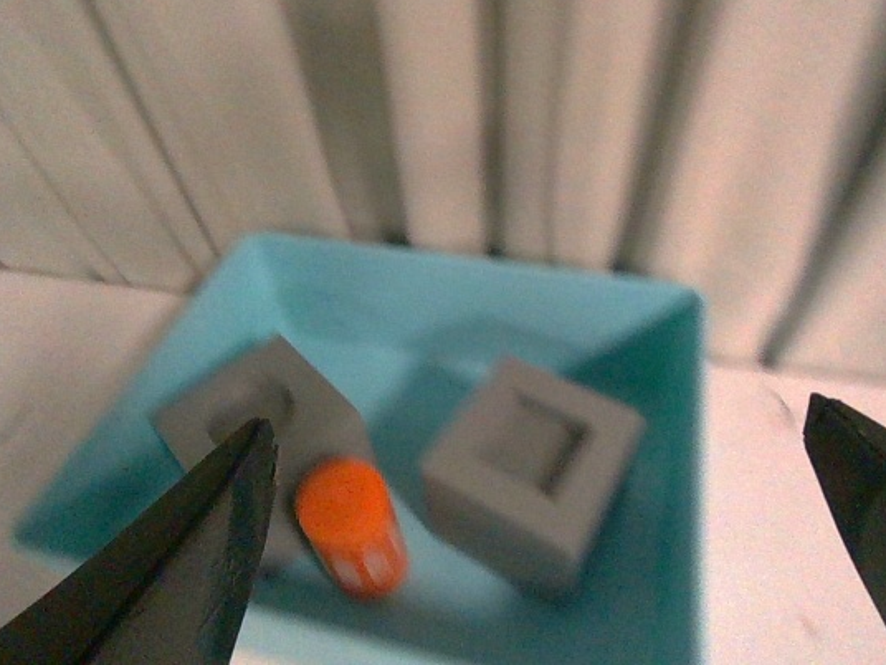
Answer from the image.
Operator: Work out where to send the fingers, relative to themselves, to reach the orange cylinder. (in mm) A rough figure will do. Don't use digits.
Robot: Sixty-six millimetres to the left, one hundred ninety-three millimetres down, one hundred forty-nine millimetres forward
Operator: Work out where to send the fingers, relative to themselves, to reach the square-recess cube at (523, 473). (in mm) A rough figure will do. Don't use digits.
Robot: Twenty-four millimetres to the right, one hundred eighty-nine millimetres down, one hundred sixty-seven millimetres forward
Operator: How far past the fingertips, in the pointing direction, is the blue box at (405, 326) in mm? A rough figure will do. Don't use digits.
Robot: Three hundred twenty-one millimetres
